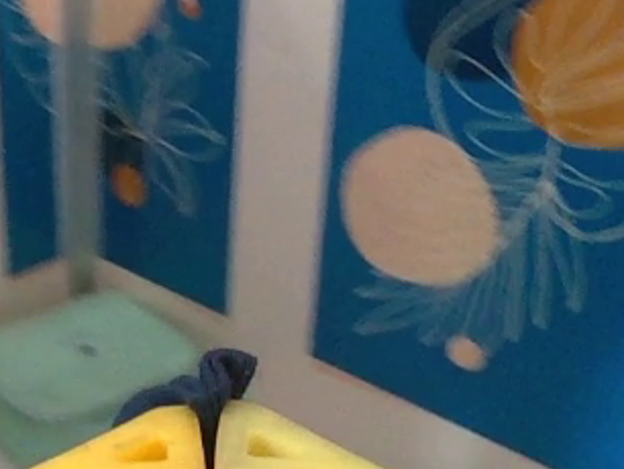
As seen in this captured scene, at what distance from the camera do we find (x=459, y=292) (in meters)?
0.85

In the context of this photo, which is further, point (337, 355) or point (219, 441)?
point (337, 355)

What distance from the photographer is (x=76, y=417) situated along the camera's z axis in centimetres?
91.5

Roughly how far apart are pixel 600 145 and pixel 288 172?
1.117 feet

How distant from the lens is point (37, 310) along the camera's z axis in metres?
1.15

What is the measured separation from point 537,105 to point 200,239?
47.2cm

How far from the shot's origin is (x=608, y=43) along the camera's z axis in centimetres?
69.7

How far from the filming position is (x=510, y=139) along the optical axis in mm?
770

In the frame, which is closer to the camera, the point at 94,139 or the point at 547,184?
the point at 547,184

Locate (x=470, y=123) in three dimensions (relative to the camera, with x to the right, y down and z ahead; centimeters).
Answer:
(14.9, -10.7, 78.7)

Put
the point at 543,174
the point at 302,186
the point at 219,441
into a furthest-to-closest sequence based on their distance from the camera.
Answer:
the point at 302,186, the point at 543,174, the point at 219,441

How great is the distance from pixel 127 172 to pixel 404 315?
1.423 ft

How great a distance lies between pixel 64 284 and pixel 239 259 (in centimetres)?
32.8

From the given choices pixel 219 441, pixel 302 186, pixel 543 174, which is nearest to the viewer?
pixel 219 441

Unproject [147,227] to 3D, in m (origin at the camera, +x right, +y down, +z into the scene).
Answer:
(-0.228, -0.010, 1.097)

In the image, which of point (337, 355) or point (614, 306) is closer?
point (614, 306)

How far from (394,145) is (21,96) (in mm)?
505

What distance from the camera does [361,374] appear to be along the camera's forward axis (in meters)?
0.96

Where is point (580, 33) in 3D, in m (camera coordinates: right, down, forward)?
(0.226, -0.172, 0.706)

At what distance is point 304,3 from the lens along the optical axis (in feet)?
2.77

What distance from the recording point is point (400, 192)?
855 millimetres

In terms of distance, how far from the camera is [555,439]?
843 mm

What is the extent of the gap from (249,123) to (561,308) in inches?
15.38
